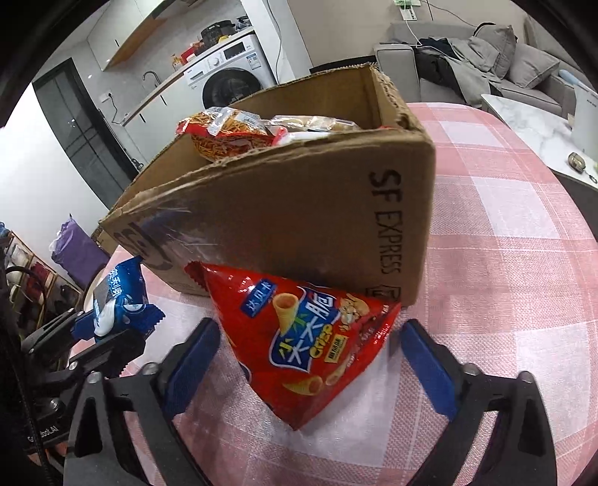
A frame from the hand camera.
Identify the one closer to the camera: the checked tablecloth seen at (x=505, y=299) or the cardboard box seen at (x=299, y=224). The cardboard box is in front.
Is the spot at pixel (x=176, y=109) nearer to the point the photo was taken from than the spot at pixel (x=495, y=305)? Nope.
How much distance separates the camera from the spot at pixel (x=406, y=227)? 2.8 inches or so.
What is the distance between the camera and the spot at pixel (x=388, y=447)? Roughly 3.3 inches from the viewpoint.
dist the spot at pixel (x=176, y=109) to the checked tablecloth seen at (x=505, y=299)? Roughly 90.6 inches.
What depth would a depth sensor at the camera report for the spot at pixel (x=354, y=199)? Looks like 2.6 inches.
